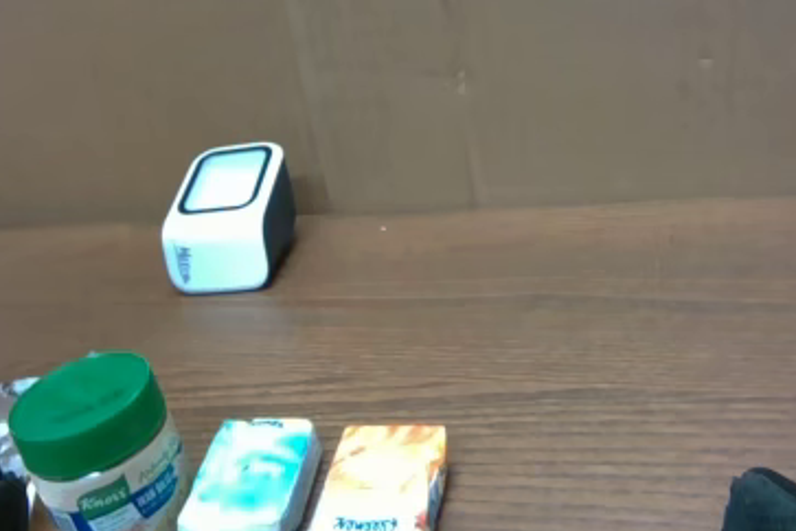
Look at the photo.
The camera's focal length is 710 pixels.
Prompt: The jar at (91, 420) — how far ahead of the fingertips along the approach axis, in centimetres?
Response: Still 17.7 centimetres.

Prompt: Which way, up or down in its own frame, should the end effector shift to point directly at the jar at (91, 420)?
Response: In the end effector's frame, the vertical direction toward the jar at (91, 420) is down.

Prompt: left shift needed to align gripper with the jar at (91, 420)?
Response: Yep.

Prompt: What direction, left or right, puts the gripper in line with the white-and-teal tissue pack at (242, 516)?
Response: Pretty sure it's left.

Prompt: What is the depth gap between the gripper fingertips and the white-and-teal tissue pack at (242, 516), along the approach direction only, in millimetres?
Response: 170 millimetres or so.

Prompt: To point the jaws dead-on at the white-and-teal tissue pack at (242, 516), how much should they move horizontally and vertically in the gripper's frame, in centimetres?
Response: The gripper should go 6.8 centimetres left and 17.7 centimetres down.

